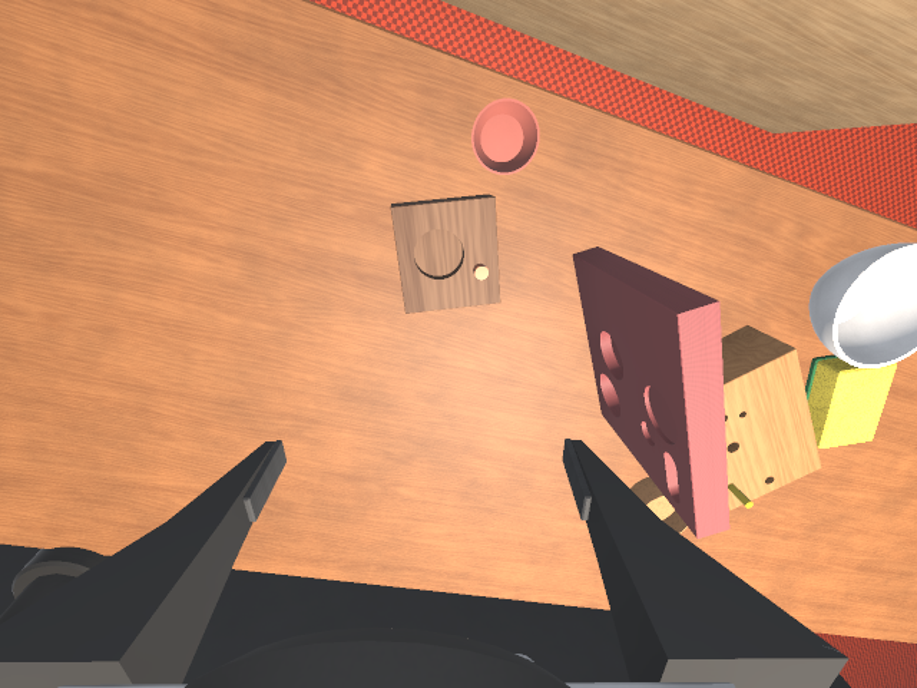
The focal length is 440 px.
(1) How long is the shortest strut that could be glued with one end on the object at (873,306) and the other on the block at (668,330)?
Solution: approximately 16.5 cm
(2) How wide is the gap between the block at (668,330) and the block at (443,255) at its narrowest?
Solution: approximately 6.9 cm
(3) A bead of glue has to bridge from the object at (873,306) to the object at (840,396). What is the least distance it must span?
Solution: approximately 1.8 cm
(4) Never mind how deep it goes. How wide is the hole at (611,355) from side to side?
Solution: approximately 4.2 cm
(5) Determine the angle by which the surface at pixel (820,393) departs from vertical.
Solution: approximately 0 degrees
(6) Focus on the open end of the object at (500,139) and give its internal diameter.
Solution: approximately 4.7 cm
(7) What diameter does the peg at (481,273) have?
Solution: approximately 1.1 cm
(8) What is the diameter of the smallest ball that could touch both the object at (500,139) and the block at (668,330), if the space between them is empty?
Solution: approximately 8.6 cm
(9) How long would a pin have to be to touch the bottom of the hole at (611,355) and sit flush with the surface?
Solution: approximately 0.9 cm
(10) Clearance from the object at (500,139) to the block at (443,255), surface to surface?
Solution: approximately 1.5 cm
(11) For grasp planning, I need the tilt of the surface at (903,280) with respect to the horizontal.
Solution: approximately 59 degrees
